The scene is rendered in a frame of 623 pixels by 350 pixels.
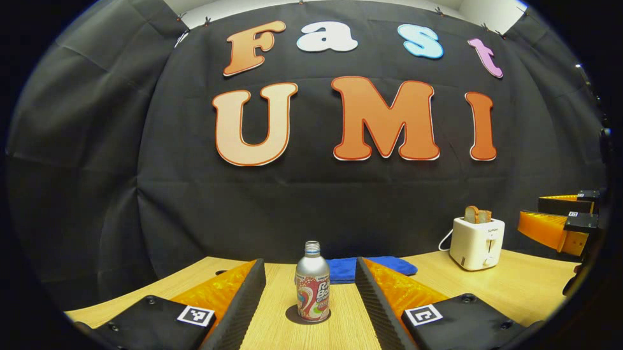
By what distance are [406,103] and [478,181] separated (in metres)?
0.428

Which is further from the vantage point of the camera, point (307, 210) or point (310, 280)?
point (307, 210)

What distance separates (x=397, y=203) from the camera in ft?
2.018

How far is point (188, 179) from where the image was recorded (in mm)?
680

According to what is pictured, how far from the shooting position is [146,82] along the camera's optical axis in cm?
64.1

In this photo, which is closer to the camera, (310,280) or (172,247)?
(310,280)

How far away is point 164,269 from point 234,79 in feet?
3.212

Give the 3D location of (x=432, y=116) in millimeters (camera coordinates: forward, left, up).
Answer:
(610, -431, 236)

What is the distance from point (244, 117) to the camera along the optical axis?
67.1 cm

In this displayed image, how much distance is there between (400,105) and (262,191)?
22.51 inches

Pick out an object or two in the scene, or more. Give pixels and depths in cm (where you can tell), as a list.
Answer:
- white toaster (476, 241)
- silver water bottle (312, 287)
- dark round coaster (291, 317): 32.0 cm

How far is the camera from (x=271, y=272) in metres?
0.571

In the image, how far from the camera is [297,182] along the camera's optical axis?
64.0 cm

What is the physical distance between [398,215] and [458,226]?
21.7 cm

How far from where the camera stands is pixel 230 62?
2.259 feet

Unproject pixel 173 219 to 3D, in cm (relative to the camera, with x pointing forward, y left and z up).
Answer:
(67.3, 55.7, -20.3)

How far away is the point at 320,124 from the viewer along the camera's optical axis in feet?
2.106

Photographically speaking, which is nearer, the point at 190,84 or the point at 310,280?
the point at 310,280
